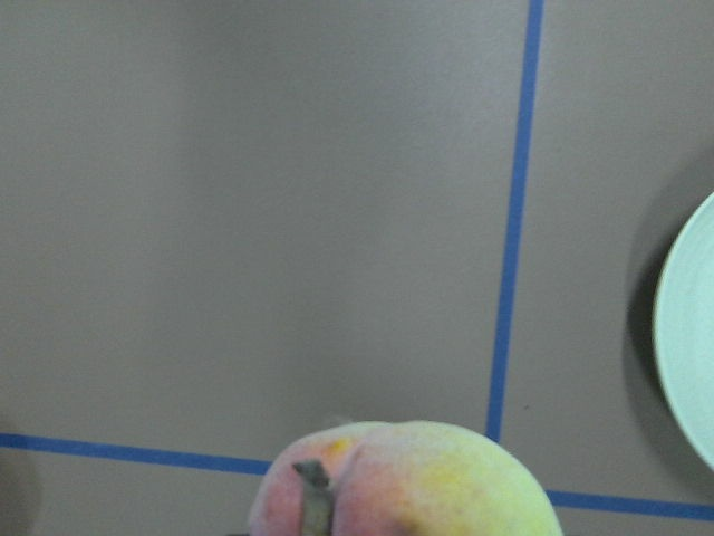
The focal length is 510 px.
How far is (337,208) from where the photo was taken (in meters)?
0.36

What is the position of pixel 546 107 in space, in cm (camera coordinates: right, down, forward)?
(13.1, -10.9, 35.6)

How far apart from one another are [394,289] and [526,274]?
0.296ft

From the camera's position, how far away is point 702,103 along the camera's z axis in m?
0.35

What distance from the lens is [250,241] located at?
0.36m

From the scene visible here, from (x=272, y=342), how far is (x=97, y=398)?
13.3cm

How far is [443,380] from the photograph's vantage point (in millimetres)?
352

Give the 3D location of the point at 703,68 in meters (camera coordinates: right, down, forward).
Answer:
(0.237, -0.135, 0.350)

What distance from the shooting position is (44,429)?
0.37 m

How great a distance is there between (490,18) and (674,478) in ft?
1.10

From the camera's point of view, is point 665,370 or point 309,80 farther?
point 309,80

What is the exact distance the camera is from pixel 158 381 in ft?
1.20

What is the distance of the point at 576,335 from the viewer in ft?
1.14

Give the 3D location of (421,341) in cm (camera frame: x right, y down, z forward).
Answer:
(4.4, 5.2, 35.4)

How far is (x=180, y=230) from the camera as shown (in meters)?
0.37

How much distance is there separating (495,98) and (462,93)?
23mm

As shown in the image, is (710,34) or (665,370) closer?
(665,370)

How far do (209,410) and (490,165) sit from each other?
0.26 m

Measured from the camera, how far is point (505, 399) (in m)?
0.35

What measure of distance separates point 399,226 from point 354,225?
0.105 feet
